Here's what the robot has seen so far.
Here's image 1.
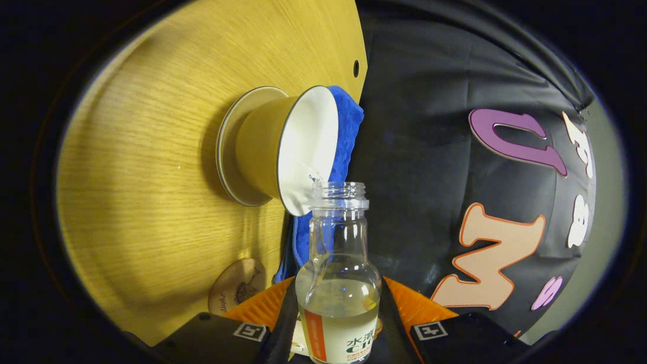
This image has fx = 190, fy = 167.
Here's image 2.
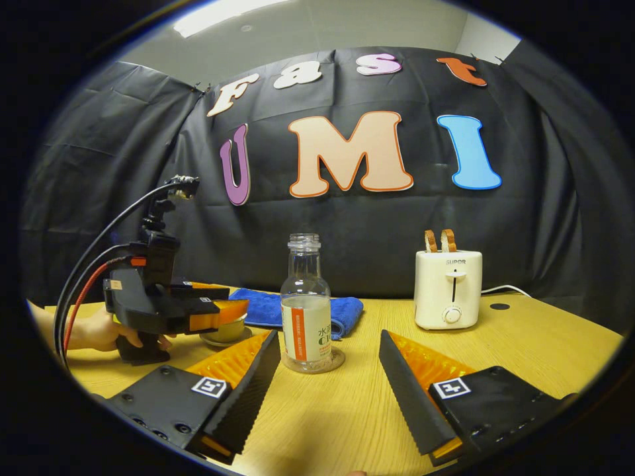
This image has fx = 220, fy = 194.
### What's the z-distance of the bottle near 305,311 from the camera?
Around 24.0 centimetres

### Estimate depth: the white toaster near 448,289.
Around 31.2 centimetres

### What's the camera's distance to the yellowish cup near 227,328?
Around 28.8 centimetres

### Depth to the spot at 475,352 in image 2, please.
Around 21.1 centimetres

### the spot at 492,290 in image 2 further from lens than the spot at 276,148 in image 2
No

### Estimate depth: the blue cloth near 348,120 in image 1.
Around 35.2 centimetres

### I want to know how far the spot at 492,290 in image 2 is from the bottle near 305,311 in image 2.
Around 59.1 centimetres

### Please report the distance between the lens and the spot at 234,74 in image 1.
Around 11.4 centimetres

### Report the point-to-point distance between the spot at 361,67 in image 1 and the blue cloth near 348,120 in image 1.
Around 29.5 centimetres

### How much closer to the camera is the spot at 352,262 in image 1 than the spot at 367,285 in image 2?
52.0 centimetres

